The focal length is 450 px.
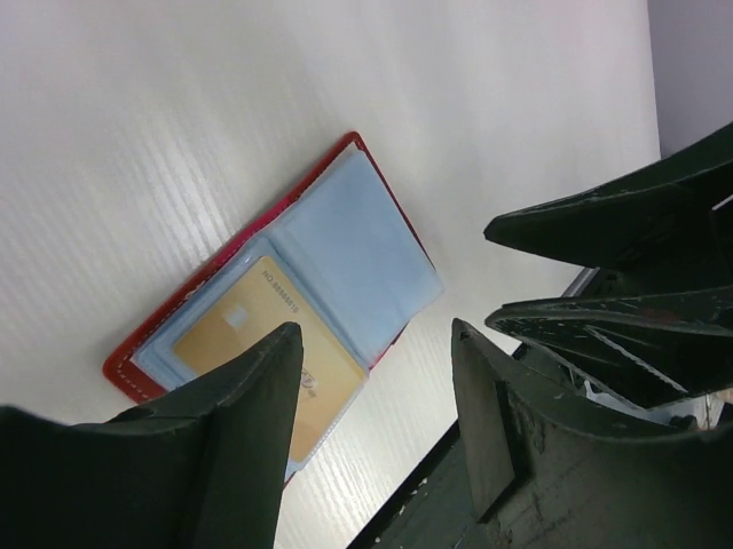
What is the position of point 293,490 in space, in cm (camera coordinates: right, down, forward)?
(-3.9, 10.6, 21.9)

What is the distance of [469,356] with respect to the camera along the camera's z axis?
4.64 inches

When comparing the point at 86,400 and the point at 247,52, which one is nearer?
the point at 86,400

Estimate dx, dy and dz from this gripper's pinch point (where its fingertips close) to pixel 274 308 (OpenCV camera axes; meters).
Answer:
(-0.044, -0.005, 0.047)

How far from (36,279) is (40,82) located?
0.064 m

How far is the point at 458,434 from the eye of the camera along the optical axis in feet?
1.025

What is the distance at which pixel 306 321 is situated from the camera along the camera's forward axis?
0.207 meters

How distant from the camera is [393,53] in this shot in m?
0.246

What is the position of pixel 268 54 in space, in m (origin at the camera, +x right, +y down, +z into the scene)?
(-0.046, -0.098, 0.196)

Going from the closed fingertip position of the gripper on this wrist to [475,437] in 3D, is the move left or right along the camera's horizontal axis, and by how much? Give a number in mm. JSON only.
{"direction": "right", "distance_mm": 24}

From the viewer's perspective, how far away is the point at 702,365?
169 mm

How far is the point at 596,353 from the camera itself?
186 millimetres

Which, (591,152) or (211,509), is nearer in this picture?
(211,509)

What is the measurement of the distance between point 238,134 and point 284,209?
3.8 centimetres

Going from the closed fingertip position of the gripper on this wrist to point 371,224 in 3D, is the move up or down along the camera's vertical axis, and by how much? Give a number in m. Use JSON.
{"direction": "up", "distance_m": 0.045}

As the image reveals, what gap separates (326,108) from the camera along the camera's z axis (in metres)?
0.219

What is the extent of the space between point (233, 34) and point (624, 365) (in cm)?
21.5

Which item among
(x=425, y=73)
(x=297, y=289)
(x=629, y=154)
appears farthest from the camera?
(x=629, y=154)

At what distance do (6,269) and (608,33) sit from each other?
519 millimetres

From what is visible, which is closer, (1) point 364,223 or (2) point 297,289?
(2) point 297,289

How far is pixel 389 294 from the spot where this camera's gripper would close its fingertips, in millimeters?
93

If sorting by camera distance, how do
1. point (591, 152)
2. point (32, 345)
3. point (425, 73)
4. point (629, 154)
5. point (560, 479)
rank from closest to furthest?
point (560, 479), point (32, 345), point (425, 73), point (591, 152), point (629, 154)

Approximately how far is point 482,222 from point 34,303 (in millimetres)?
257

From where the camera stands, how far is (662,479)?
1.70 inches

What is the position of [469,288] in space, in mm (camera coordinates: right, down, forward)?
(66, 9, 308)

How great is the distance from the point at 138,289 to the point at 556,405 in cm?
15.0

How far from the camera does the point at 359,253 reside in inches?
8.90
